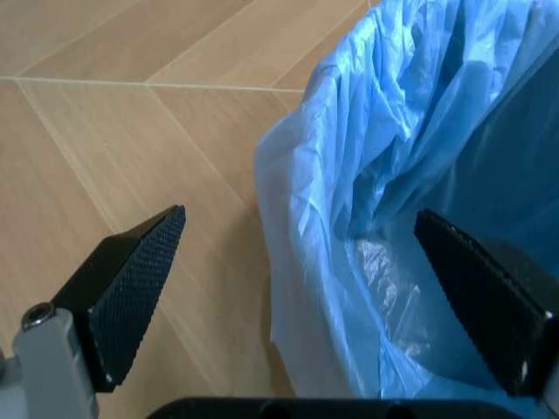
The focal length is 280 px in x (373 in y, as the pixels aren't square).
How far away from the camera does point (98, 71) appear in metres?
0.438

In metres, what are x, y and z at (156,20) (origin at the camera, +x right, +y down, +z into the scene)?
(-0.210, -0.246, 0.486)

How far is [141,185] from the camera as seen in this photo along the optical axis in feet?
1.228

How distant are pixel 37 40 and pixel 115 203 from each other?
0.281 m

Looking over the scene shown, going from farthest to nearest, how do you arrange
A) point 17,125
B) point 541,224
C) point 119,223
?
point 17,125 → point 119,223 → point 541,224

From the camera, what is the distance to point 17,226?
343mm

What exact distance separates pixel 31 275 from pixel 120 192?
0.117 metres

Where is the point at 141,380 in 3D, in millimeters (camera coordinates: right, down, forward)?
(-143, 134, 293)

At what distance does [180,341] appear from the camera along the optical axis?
309mm

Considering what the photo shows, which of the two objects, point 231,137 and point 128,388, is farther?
point 231,137

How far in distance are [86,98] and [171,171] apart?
16.9 cm

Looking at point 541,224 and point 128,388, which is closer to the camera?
point 541,224

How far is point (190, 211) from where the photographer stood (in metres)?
0.365

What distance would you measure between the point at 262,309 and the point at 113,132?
285mm

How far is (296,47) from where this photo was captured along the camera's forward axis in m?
0.486

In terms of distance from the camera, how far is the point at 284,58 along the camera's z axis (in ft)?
1.561

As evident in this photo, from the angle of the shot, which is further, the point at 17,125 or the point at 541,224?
the point at 17,125

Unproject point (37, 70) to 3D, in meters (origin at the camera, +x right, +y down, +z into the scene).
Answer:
(-0.369, -0.161, 0.430)

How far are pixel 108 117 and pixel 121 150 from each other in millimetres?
52

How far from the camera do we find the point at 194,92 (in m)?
0.437

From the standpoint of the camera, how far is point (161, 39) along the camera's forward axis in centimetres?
47.1

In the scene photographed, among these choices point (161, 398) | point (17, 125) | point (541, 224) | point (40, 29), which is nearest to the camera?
point (541, 224)

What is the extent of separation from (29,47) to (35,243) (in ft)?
0.877
